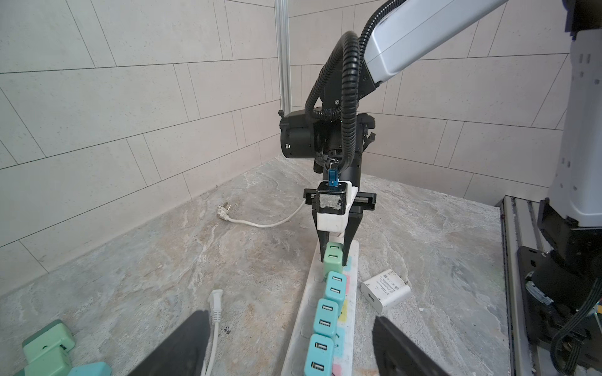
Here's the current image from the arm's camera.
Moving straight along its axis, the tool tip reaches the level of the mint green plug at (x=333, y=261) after 0.170 m.
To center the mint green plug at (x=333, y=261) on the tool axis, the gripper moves 0.059 m to the right and 0.129 m down.
